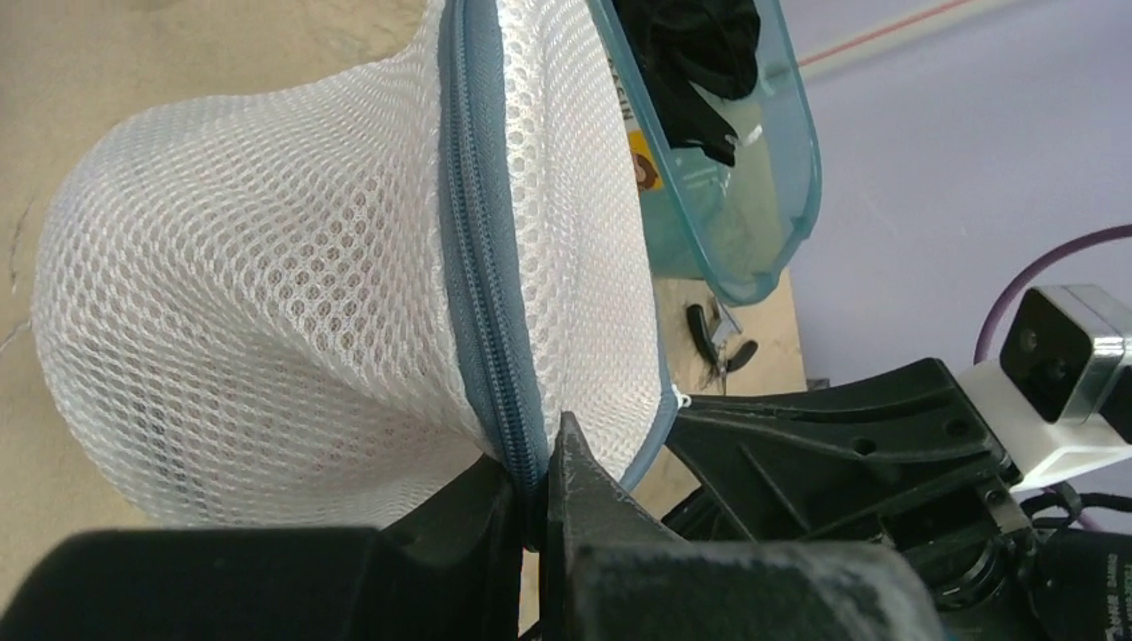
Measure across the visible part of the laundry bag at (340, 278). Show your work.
Actual span: about 17.5 cm
Edges: (36, 336), (641, 222)
Span in pixels = sqrt((641 - 36)^2 + (336 - 222)^2) = 616 px
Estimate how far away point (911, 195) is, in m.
0.593
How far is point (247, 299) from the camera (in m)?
0.118
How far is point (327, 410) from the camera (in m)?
0.133
